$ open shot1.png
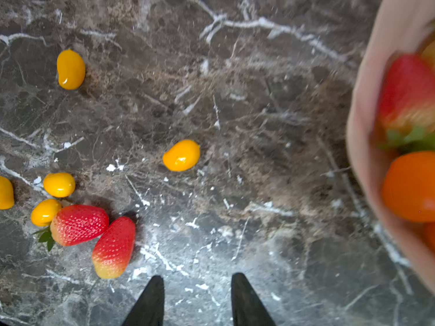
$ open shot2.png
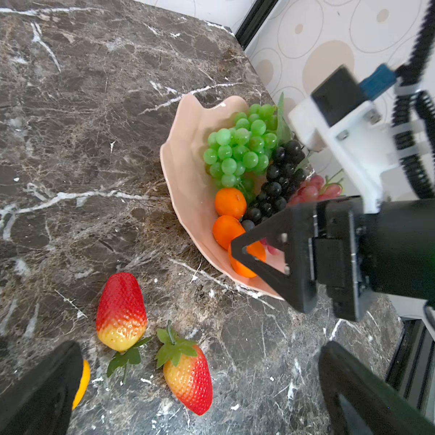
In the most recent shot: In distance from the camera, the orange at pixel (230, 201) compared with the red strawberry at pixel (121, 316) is farther.
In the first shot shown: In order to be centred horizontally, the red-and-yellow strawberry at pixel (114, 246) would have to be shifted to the right.
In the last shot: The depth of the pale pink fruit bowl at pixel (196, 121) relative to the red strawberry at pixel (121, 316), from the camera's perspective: farther.
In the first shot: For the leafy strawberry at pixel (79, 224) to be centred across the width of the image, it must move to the right.
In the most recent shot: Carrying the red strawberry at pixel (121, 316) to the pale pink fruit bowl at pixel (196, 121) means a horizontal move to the right in the frame.
